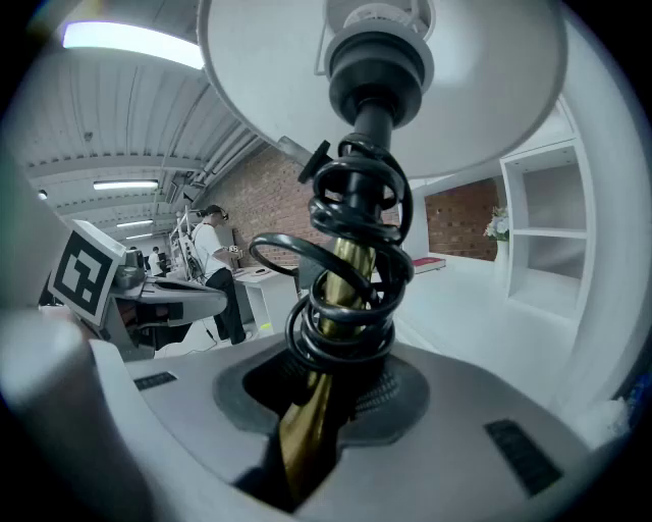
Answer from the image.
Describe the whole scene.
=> A wide fisheye view shows a gold-coloured stem wrapped in a coiled black cable, with a large pale disc above it. Behind it, a person in a white top and dark cap stands near white furniture, and white shelves and a vase of flowers are on the right. The room has brick walls and bright ceiling lights.
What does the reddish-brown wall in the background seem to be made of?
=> It seems to be made of brick.
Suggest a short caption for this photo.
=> Fisheye view of a workshop
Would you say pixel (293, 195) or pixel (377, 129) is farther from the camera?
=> Looks like pixel (293, 195).
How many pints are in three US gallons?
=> There are 24 US pints in three US gallons.
